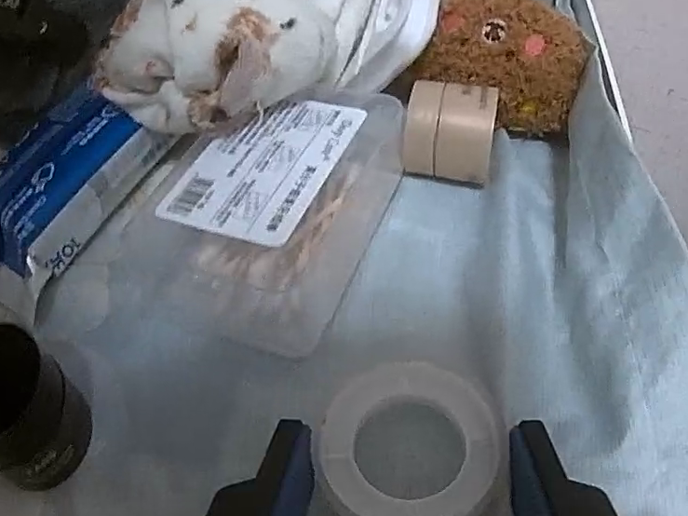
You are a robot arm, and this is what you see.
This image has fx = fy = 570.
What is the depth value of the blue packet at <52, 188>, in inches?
Roughly 6.3 in

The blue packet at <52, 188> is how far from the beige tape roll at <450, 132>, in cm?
Roughly 13.6 cm

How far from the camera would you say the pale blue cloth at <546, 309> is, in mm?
Roughly 166 mm

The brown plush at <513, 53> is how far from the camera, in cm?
Roughly 19.4 cm

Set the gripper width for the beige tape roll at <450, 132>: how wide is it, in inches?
Roughly 1.2 in

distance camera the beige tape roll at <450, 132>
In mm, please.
Roughly 190 mm

